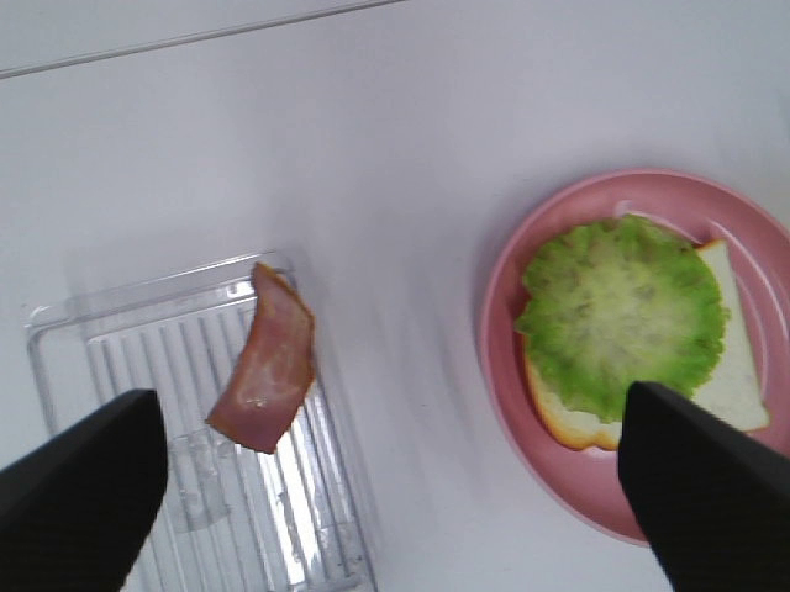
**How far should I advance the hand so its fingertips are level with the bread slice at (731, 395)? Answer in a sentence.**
Along the tool axis, the bread slice at (731, 395) sits beyond the tool tip by 195 mm.

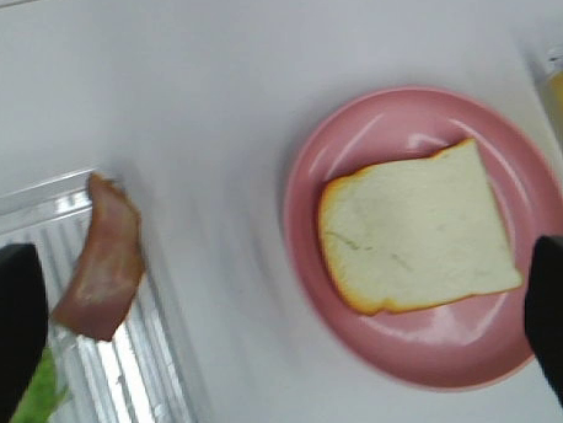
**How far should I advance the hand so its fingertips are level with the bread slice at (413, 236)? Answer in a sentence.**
Along the tool axis, the bread slice at (413, 236) sits beyond the tool tip by 262 mm.

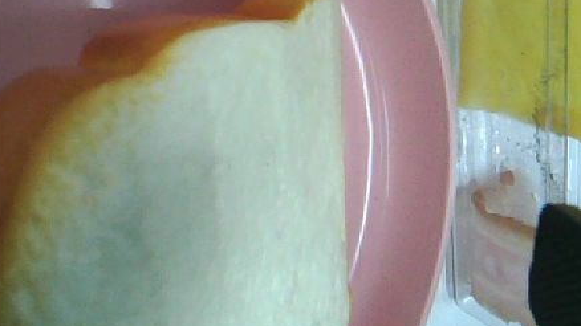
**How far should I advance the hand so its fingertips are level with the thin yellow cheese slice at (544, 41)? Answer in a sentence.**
Along the tool axis, the thin yellow cheese slice at (544, 41) sits beyond the tool tip by 98 mm.

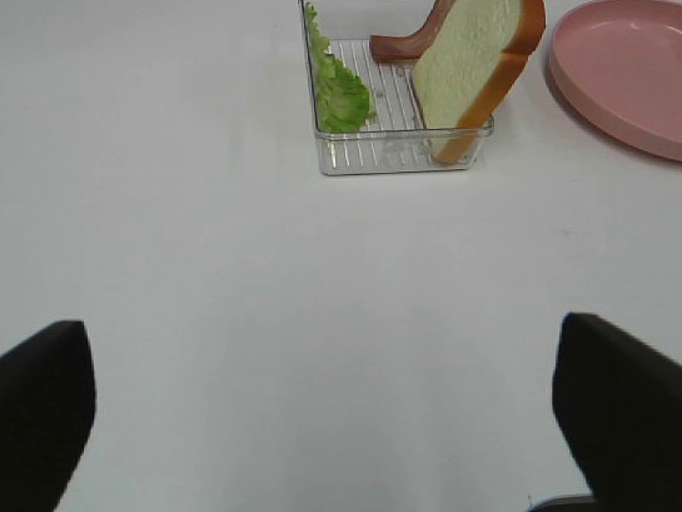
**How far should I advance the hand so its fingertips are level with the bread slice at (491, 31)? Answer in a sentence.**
Along the tool axis, the bread slice at (491, 31) sits beyond the tool tip by 348 mm.

